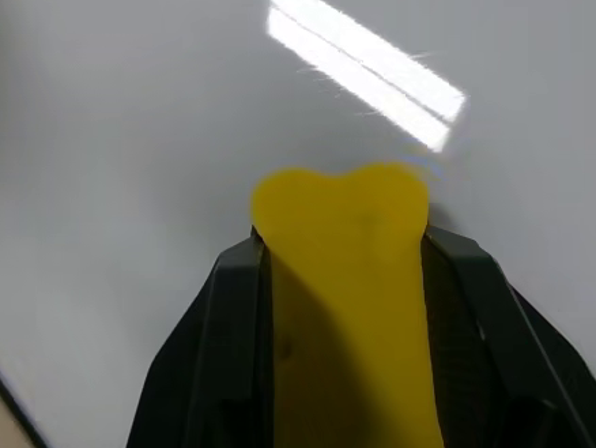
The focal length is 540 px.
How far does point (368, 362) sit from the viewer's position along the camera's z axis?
0.291ft

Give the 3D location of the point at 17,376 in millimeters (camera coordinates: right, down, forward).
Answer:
(-69, 38, 132)

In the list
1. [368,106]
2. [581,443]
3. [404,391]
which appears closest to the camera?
[581,443]

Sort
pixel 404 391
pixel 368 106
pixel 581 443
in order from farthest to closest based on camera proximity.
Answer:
pixel 368 106
pixel 404 391
pixel 581 443

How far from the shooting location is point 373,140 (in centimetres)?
12.0

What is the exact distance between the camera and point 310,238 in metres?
0.09

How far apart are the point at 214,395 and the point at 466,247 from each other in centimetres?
4.7

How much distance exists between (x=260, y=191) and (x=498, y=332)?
0.153ft

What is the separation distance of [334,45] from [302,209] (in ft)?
0.16

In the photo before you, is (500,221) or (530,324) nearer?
(530,324)

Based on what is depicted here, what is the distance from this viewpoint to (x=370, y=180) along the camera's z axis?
0.317 ft

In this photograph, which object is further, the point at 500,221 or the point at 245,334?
the point at 500,221

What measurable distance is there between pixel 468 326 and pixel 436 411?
0.02 m

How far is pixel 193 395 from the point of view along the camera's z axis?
0.06 meters

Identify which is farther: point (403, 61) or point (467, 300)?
point (403, 61)

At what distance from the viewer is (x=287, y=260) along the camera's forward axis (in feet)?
0.31

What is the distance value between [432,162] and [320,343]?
0.05m

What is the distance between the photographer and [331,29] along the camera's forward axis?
4.89 inches

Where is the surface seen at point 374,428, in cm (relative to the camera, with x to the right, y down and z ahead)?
(1.2, 3.2, 8.6)

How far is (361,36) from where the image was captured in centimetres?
12.2

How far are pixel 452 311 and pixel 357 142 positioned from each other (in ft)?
0.17

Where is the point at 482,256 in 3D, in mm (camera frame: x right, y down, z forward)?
(28, 5, 82)

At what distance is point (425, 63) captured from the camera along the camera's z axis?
0.12 m
